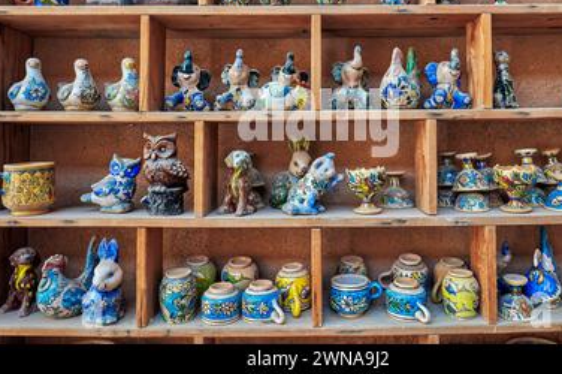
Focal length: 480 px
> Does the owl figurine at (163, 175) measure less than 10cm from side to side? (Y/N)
Y
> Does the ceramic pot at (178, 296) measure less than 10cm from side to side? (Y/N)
Y
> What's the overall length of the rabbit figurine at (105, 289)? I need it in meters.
approximately 0.137m
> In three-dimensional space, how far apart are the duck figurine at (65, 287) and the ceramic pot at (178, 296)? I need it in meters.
approximately 0.187m
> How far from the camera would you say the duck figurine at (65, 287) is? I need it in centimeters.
approximately 76.4cm
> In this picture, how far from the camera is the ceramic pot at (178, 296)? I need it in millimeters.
approximately 752mm
